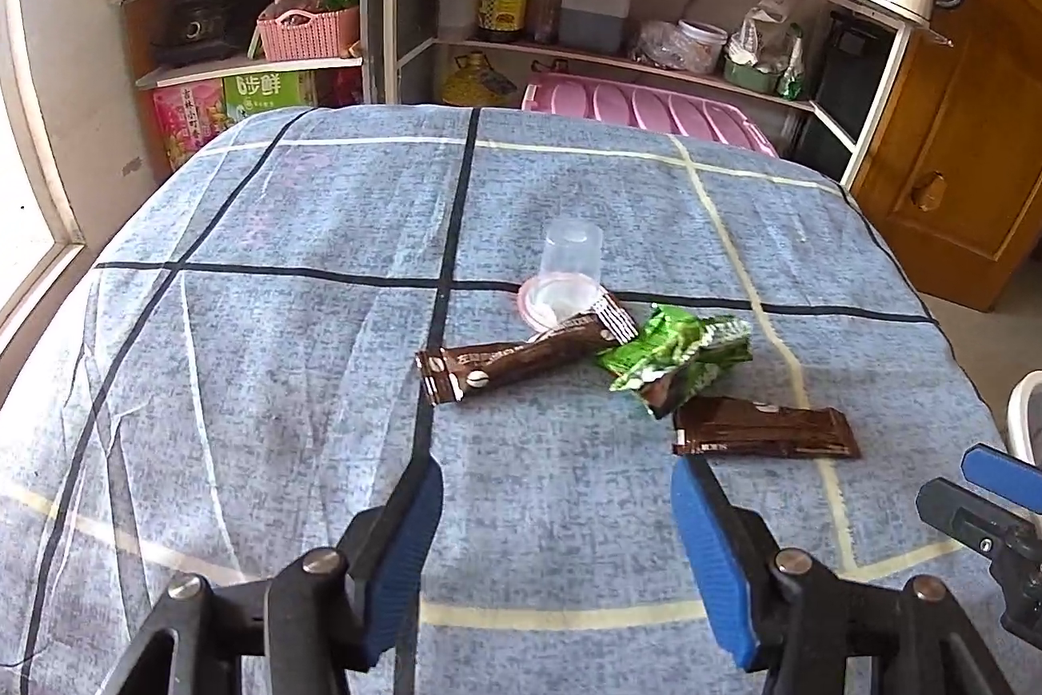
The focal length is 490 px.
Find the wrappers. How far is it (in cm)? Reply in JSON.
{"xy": [666, 356], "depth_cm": 17.7}
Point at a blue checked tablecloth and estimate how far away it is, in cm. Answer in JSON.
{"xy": [258, 348], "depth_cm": 19.6}
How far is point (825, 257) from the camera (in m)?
0.307
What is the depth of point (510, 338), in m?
0.222
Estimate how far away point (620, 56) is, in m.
1.048
